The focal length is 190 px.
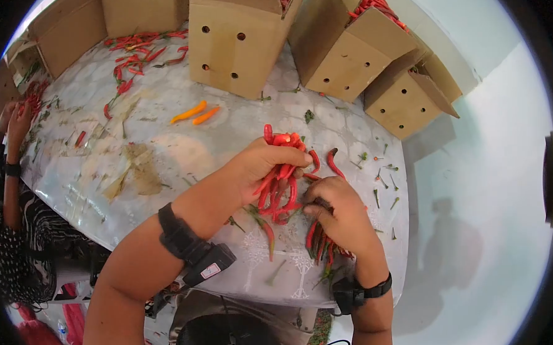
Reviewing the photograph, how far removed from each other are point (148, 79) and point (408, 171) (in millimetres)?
1033

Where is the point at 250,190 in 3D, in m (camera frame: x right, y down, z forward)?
(-0.031, 0.021, 0.225)

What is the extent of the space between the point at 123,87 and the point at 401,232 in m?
0.68

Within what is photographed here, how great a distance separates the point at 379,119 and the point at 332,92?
6.31 inches

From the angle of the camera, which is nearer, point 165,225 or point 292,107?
point 165,225

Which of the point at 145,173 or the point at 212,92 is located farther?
the point at 212,92

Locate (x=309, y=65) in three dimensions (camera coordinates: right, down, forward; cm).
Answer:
(7.8, -25.1, 39.2)

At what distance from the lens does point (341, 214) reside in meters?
0.24

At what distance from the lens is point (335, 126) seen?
0.41 m

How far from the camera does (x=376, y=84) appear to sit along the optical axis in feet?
1.26

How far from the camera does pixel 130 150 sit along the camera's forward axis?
243mm

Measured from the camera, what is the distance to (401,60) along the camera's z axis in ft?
0.97

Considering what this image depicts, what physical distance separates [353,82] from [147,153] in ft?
1.47

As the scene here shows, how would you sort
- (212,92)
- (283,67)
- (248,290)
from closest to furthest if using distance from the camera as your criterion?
(248,290) → (212,92) → (283,67)

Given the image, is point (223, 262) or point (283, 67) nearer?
point (223, 262)

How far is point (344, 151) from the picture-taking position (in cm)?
38.6

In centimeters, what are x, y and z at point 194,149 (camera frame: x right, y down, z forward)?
(-13.0, -3.8, 28.6)

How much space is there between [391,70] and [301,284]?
0.47 metres

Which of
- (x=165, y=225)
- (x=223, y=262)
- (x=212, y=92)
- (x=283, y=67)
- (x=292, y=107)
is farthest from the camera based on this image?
(x=283, y=67)

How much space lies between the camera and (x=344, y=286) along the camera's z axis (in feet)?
0.78

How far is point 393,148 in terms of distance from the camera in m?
0.46

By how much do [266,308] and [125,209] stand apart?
0.35 metres

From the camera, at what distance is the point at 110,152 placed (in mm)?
234
